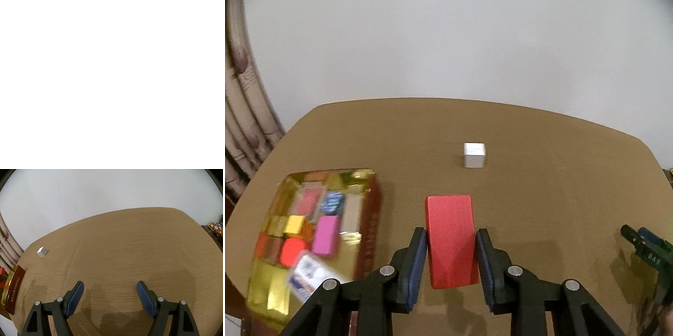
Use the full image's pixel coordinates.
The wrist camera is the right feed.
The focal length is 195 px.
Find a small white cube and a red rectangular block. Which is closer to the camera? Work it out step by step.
Small white cube: at (474, 155), depth ≈ 29.5 cm
Red rectangular block: at (451, 241), depth ≈ 11.1 cm
Depths: 11.1 < 29.5
Answer: red rectangular block
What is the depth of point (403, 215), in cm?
26.0
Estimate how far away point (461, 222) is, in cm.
11.3
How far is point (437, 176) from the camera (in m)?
0.30
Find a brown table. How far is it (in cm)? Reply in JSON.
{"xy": [547, 166], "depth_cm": 31.9}
